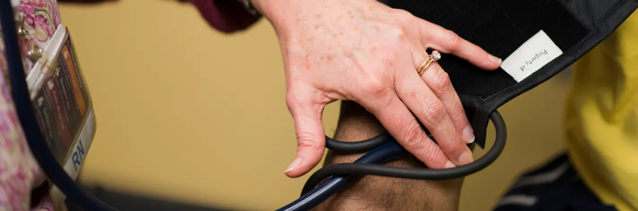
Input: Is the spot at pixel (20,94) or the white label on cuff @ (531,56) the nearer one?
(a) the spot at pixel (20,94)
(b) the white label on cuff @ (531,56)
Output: a
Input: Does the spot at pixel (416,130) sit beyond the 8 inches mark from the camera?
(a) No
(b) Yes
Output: b
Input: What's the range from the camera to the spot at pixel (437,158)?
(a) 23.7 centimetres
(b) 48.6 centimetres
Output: b
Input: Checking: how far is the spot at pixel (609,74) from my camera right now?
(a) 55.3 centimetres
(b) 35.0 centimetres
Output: a
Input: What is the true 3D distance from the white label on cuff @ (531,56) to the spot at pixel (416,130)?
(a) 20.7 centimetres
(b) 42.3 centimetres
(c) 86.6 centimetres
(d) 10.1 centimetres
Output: d
